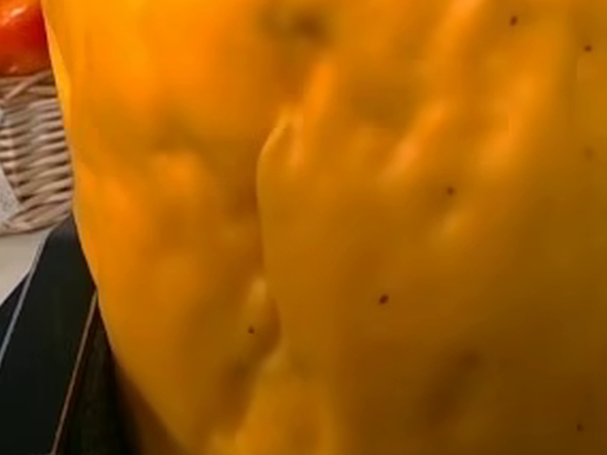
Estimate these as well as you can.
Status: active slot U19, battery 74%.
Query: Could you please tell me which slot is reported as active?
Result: The active slot is U19.
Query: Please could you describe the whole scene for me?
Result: A bumpy, glossy yellow-orange surface with a few small dark specks fills most of the view. At the left edge there is part of a woven basket with something shiny and red-orange above it, and a dark object with thin light lines sits below.
Query: Give the depth of the fruit seen at (x=375, y=80) relative to the camera. I need it in centimetres. Digits only.
Result: 5.3
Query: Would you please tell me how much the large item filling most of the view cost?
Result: I'm sorry, but the photo doesn't show what it cost.
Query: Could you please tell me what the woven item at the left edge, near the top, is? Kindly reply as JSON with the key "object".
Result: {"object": "wicker basket"}
